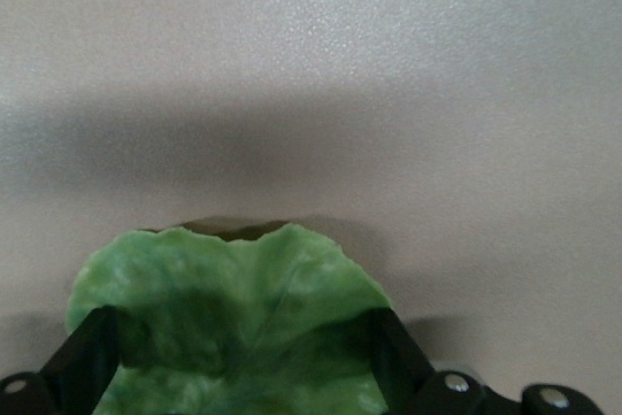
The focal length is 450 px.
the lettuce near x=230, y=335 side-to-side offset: left: 3 mm
